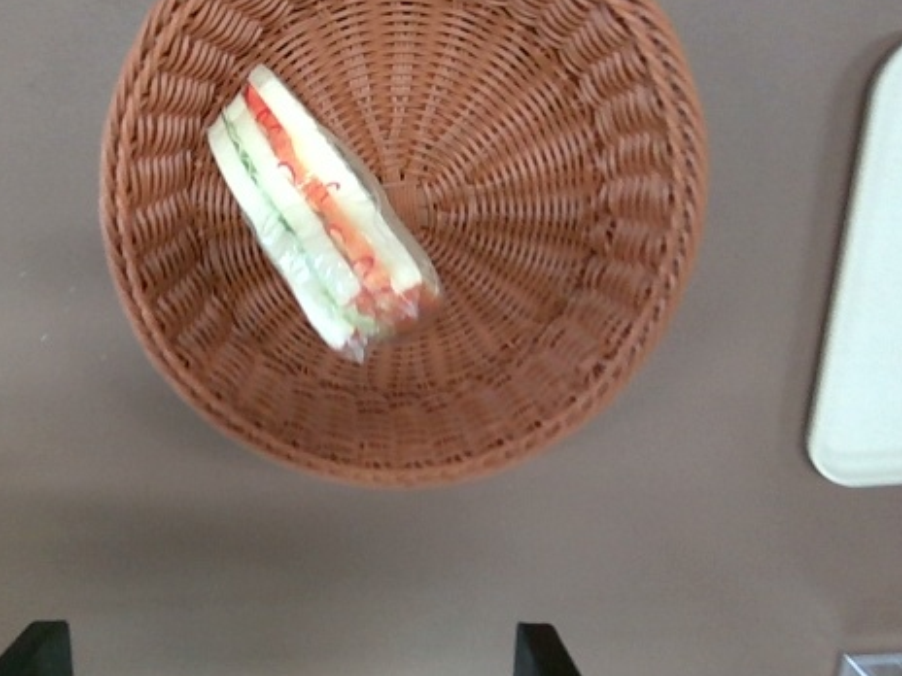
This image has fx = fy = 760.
<question>Planning a pinch grasp: is the sandwich narrower than the 3.2 in finger gap? Return a boolean.</question>
<answer>True</answer>
<question>depth from camera for the sandwich</question>
<answer>About 12.6 in.</answer>
<question>Next, the distance between the sandwich at [317, 220] and the basket at [566, 305].</question>
<answer>About 6.7 in.</answer>
